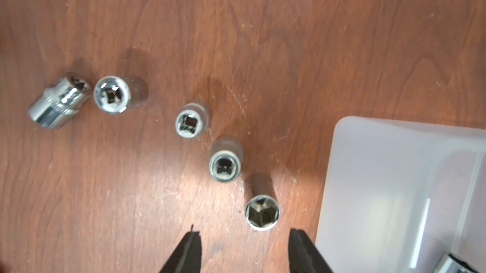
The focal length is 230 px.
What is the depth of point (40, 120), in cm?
11.2
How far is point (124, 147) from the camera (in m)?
0.127
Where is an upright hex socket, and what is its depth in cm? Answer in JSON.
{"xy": [263, 213], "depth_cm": 11.5}
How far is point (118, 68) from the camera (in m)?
0.120
